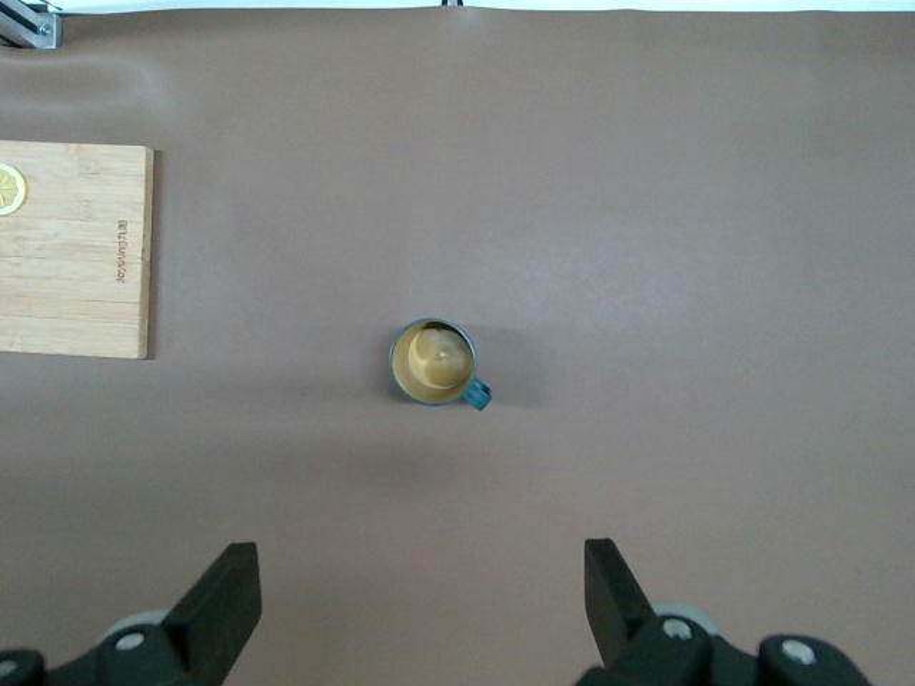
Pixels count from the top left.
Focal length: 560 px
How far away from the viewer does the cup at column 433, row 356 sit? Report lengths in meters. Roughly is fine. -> The depth is 0.61 m.
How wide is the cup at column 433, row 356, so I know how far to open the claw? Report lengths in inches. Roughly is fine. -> It's about 3 in across.
